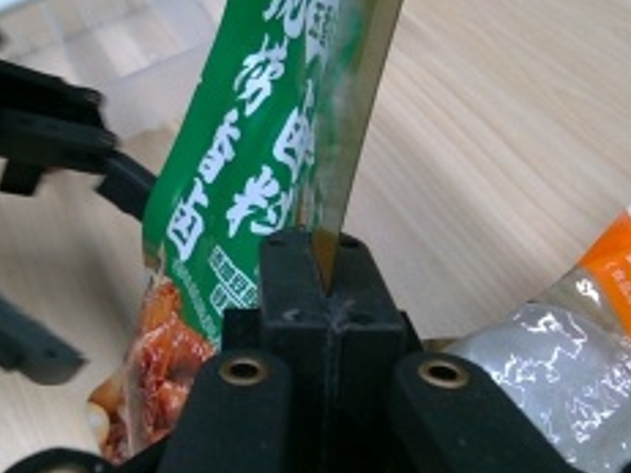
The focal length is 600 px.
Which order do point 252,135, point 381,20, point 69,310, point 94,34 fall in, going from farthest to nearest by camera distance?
point 94,34 > point 69,310 > point 252,135 > point 381,20

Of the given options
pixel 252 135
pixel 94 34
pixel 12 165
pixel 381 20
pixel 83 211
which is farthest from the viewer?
pixel 94 34

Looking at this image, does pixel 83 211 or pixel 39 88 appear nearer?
pixel 39 88

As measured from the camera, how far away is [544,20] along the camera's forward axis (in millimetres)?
402

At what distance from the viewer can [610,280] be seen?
0.241m

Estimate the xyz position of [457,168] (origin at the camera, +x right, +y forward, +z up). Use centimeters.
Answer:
(7.6, 33.3, 3.7)

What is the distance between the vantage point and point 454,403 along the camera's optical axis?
66 millimetres

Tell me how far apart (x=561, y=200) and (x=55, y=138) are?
247 millimetres

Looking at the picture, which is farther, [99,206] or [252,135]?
[99,206]

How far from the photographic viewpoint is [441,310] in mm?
285

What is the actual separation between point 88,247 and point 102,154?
88 mm

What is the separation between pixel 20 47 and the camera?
0.389m

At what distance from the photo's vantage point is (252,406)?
0.063 metres

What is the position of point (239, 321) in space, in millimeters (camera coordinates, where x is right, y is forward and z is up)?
(-11, 87, -12)

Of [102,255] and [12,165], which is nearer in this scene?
[12,165]

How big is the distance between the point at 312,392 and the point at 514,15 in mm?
391

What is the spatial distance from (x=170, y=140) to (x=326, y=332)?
294 millimetres

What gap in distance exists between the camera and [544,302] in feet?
0.780

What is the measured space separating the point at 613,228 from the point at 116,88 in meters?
0.242

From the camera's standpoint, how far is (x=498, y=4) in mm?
412

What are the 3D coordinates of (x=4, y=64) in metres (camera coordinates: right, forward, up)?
(-0.123, 0.221, 0.068)

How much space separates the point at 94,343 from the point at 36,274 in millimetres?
55

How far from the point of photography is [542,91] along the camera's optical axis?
0.364 metres
